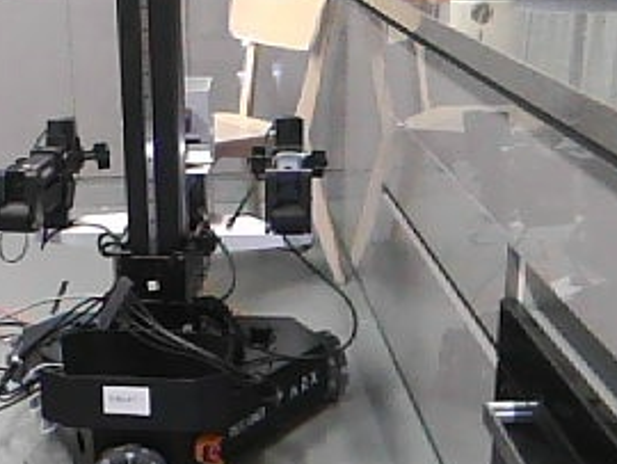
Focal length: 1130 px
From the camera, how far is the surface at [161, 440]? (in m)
1.94 m

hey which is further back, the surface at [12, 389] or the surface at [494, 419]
the surface at [12, 389]

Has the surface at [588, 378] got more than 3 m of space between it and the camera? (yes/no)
no

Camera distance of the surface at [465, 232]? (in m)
1.69 m

